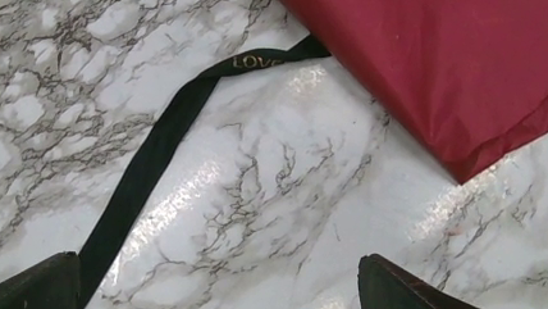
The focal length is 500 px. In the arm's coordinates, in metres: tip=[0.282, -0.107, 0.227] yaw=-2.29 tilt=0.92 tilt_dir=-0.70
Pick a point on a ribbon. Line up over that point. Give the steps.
Ribbon: pixel (145, 163)
Where the gripper would land: (234, 240)
Error right in the picture: about -0.064 m
Error up in the picture: about 0.055 m
Picture right, in the arm's axes = (cos(yaw), sin(yaw)) = (cos(-2.29), sin(-2.29)) = (-0.659, -0.752)
Picture up, in the arm's axes = (-sin(yaw), cos(yaw)) = (0.752, -0.659)
Move = error right * picture right + error up * picture up = -0.064 * (-0.659, -0.752) + 0.055 * (0.752, -0.659) = (0.084, 0.012) m
Target = tip + move = (0.282, -0.107) + (0.084, 0.012) = (0.366, -0.095) m
Distance to move = sqrt(0.084^2 + 0.012^2) = 0.085 m
Lined up before moving (within 0.02 m)? 0.085 >= 0.02, so no
